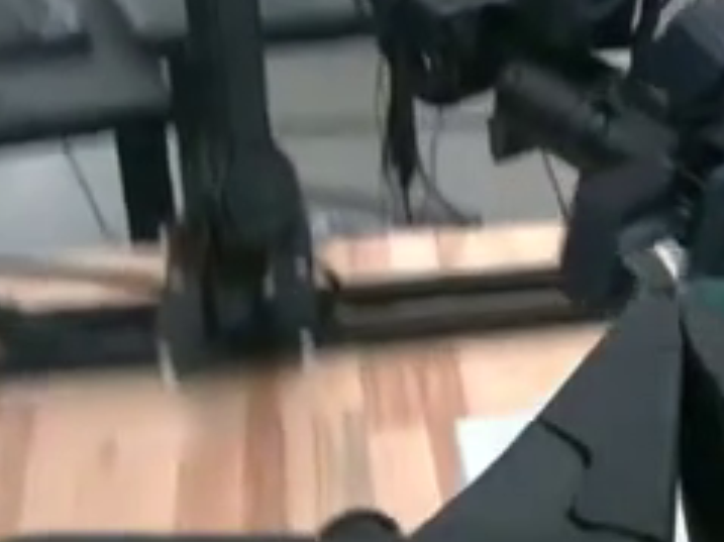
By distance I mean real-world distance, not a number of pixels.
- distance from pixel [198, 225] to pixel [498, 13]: 40.6 centimeters
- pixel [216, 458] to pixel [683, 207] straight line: 45.1 centimeters
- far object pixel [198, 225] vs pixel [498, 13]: Pixel [198, 225]
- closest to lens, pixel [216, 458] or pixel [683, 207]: Pixel [683, 207]
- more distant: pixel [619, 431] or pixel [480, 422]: Pixel [480, 422]
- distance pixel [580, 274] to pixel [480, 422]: 37.3 centimeters
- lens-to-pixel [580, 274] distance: 39.2 centimeters
